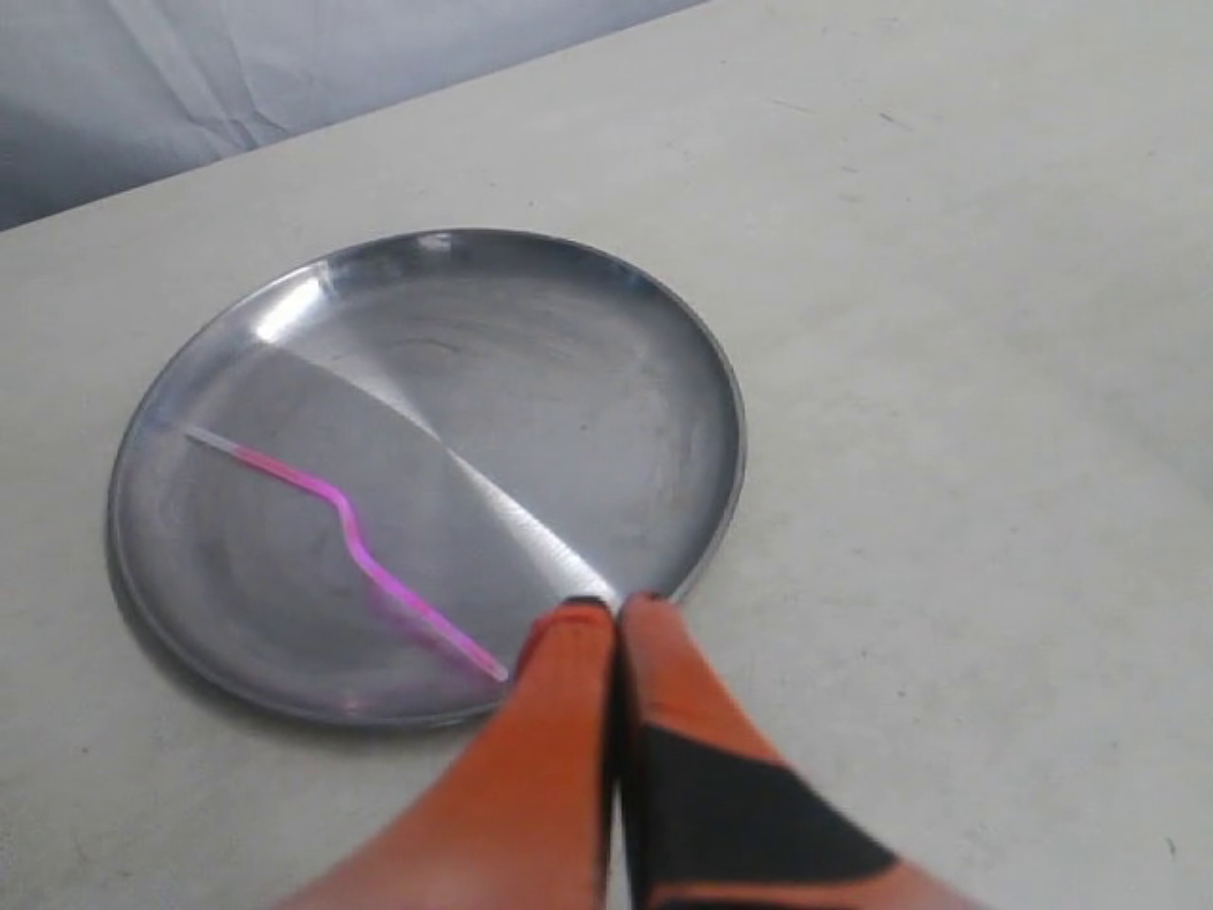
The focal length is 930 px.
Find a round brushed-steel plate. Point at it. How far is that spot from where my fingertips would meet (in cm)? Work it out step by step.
Where the fingertips would meet: at (615, 661), depth: about 12.0 cm
Round brushed-steel plate: at (520, 408), depth: about 40.0 cm
Forward = object depth - fingertip depth = 40.0 - 12.0 = 28.0 cm
Right of the fingertips: about -3.7 cm
Down from the fingertips: about -3.4 cm
Straight-line distance = sqrt(forward^2 + right^2 + down^2) = sqrt(28.0^2 + (-3.7)^2 + (-3.4)^2) = 28.4 cm
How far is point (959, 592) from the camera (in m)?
0.340
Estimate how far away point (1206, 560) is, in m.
0.349
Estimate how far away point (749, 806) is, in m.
0.071
